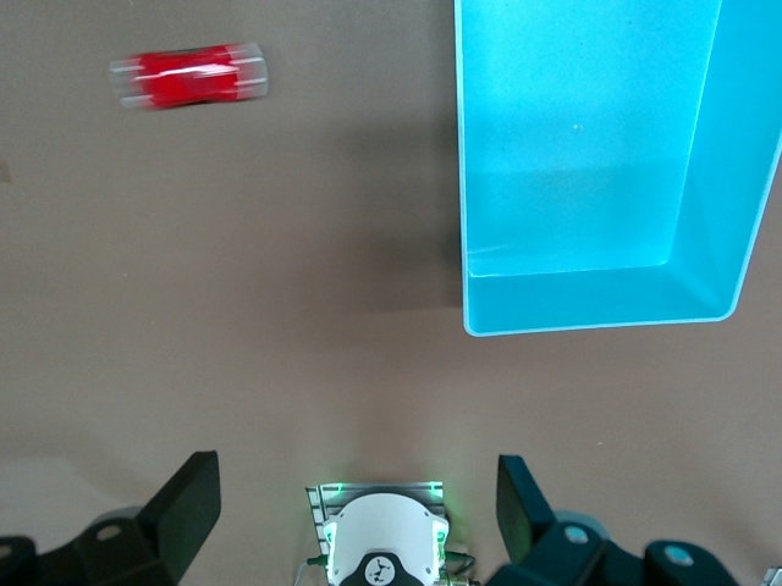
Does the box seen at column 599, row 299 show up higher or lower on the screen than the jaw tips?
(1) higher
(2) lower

1

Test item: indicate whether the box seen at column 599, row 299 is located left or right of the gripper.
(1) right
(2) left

1

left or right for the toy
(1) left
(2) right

1

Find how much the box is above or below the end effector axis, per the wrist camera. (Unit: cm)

Up 1.9 centimeters

